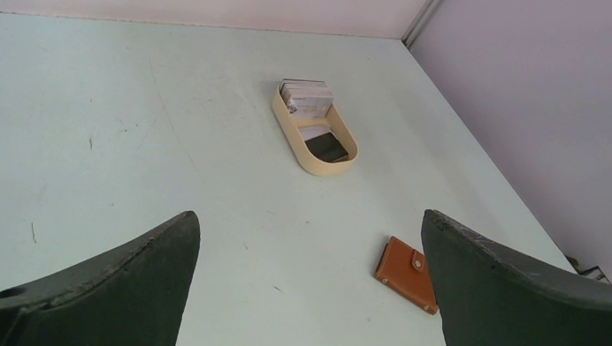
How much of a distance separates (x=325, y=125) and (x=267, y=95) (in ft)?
0.39

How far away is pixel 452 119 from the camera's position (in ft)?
2.93

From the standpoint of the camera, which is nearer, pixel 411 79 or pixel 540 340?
pixel 540 340

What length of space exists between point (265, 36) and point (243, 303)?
1.856 feet

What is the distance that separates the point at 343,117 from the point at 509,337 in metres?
0.68

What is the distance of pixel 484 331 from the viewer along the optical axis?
9.4 centimetres

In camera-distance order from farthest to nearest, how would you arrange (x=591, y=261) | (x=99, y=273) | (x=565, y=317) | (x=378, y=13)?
(x=378, y=13)
(x=591, y=261)
(x=99, y=273)
(x=565, y=317)

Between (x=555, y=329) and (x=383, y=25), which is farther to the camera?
(x=383, y=25)

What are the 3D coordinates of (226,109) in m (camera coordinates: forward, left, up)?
(0.645, 0.134, 0.108)

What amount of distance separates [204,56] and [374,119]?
0.35 metres

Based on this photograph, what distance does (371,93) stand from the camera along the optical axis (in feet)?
2.72

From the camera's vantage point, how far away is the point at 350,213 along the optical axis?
2.002ft

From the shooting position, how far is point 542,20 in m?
0.80

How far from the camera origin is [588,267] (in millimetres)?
789

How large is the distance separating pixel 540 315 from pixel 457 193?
71.5cm

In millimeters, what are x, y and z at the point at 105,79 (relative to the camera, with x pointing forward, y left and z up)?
(586, 308, 143)

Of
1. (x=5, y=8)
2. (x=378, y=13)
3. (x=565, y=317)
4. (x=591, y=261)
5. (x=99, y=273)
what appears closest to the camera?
(x=565, y=317)

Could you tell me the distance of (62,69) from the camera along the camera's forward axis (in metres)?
0.57

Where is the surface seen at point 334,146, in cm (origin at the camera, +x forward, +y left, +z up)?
(66.4, -5.0, 4.7)

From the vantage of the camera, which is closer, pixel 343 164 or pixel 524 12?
pixel 343 164

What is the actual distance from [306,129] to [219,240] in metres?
0.26

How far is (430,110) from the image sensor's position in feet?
2.87

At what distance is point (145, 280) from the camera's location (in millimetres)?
102
